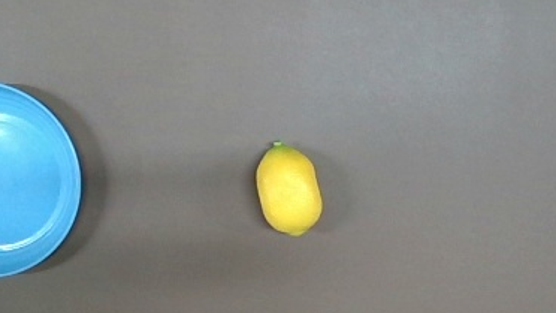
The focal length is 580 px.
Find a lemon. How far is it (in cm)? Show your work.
Position in the image: (290, 198)
Edge pixels: (277, 141), (299, 234)
Size in pixels = √((299 - 277)² + (234 - 141)²) = 96 px
Real size ≈ 9.4 cm
Depth = focal length × real size / size in pixels = 580 × 9.4 / 96 = 56.8 cm
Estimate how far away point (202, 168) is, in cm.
59.9
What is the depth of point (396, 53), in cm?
58.7
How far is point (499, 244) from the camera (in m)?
0.61
